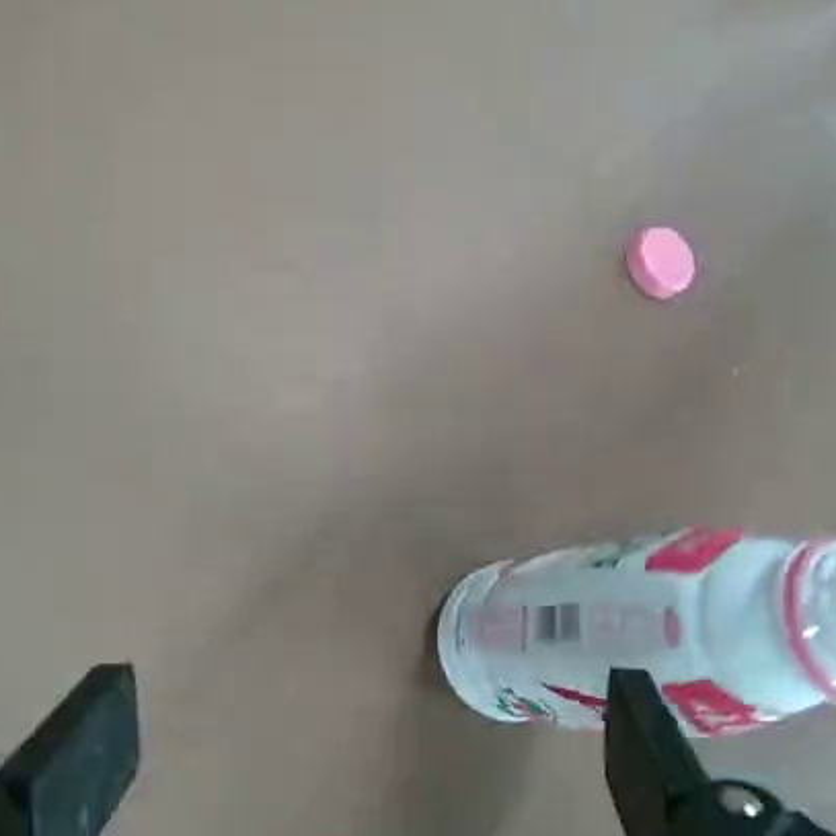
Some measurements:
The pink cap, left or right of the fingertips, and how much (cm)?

Right 13.9 centimetres.

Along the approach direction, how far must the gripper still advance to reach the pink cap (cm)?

31.6 centimetres.

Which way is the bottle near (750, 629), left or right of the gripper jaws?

Right.

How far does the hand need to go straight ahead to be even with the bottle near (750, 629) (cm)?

5.4 centimetres.

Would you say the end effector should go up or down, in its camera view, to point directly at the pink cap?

Up.

